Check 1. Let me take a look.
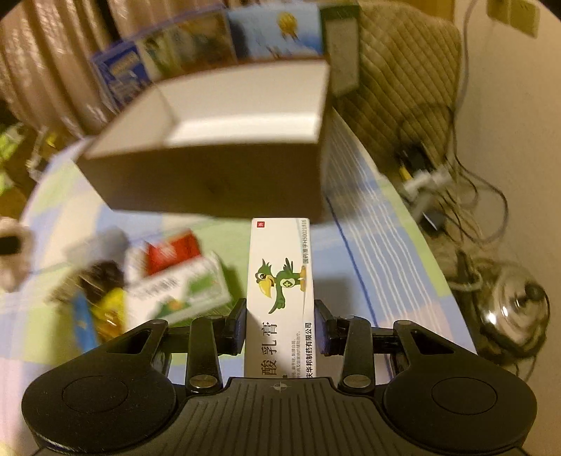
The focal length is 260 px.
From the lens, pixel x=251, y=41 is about 17.1 inches away.
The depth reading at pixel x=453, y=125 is 25.6 inches.
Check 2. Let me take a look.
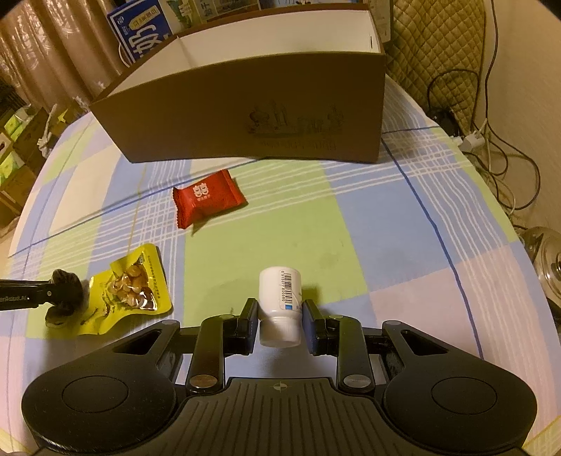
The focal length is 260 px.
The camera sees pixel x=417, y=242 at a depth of 7.7 inches.
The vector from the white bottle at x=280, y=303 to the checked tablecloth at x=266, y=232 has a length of 4.2 inches.
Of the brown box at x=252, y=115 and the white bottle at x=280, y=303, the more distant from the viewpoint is the brown box.
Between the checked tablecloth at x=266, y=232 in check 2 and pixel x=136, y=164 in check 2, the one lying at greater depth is pixel x=136, y=164 in check 2.
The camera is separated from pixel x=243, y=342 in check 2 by 3.8 inches.
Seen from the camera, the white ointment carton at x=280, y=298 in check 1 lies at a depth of 5.1 inches.
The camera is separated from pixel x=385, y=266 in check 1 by 10.2 inches.
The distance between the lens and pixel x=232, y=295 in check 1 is 10.6 inches.
